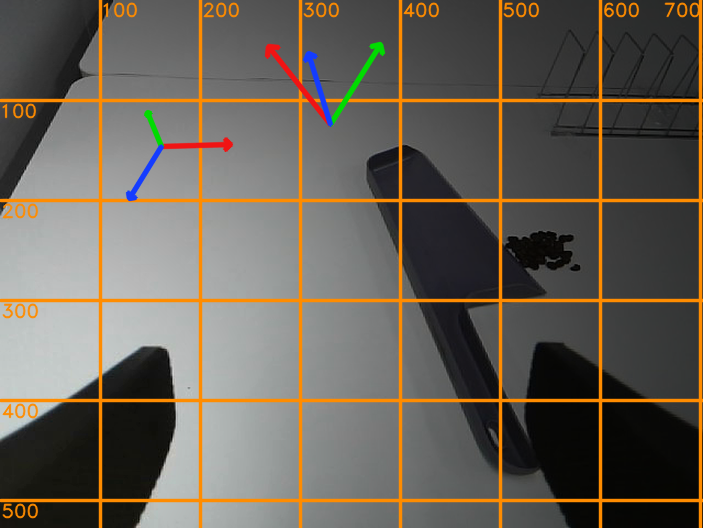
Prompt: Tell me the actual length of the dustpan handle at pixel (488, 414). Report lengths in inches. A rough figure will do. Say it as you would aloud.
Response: five inches

